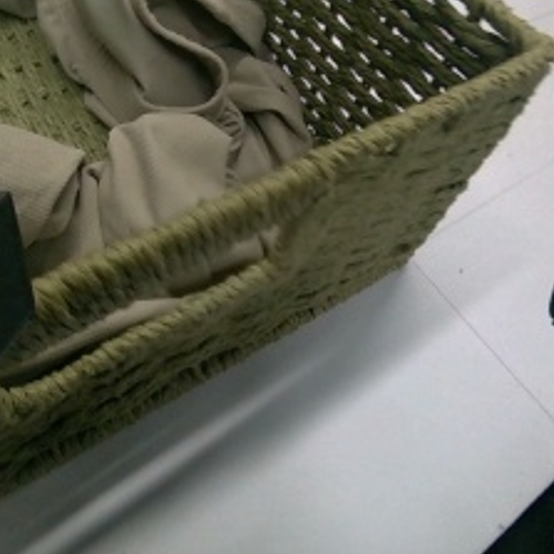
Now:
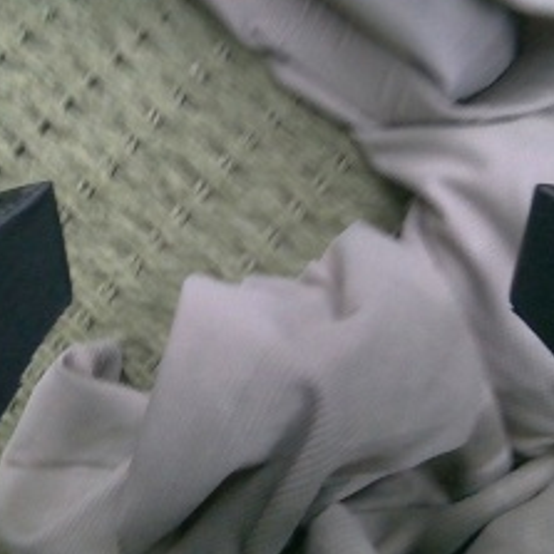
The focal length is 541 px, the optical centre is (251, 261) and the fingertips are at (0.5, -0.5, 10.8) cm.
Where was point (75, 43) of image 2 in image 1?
out of view
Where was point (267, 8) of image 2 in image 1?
[83, 59]
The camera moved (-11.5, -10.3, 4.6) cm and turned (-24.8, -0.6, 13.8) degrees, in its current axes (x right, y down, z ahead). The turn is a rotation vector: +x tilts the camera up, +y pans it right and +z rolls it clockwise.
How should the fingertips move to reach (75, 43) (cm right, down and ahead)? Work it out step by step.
In image 1: out of view, so can't triangulate
Depth ≈ 16.7 cm
Right of the camera = (x − centre x) × depth / focal length = (75 − 251) × 16.7 / 541 = -5.4 cm
Down from the camera = (y − centre y) × depth / focal length = (43 − 261) × 16.7 / 541 = -6.7 cm
Offset = (right, down, depth) − fingertips = (-5.4, -6.7, 16.7) − (0.5, -0.5, 10.8) = (-5.9, -6.2, 5.9) cm
Would the fingertips close on that exact spot? no
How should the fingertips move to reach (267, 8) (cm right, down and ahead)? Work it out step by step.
In image 1: (83, 59)
Lens distortion: small
Corrected for the turn = (83, 59) rotated by (24.8, 0.6, -13.8) degrees = (-50, -211)
Disparity in x = -50 − 267 = -317 px
Pixels from centre = -50 − 251 = -301 px
Depth = (focal length × move right − pixels from centre × move ahead) / disparity = (541 × (-11.5) − (-301) × 4.6) / (-317) = (-6221.5 − (-1384.6)) / (-317) = -4836.9 / (-317) = 15.3 cm
Right of the camera = (x − centre x) × depth / focal length = (267 − 251) × 15.3 / 541 = 0.5 cm
Down from the camera = (y − centre y) × depth / focal length = (8 − 261) × 15.3 / 541 = -7.2 cm
Offset = (right, down, depth) − fingertips = (0.5, -7.2, 15.3) − (0.5, -0.5, 10.8) = (0.0, -6.7, 4.5) cm
Would the fingertips close on that exact spot? no
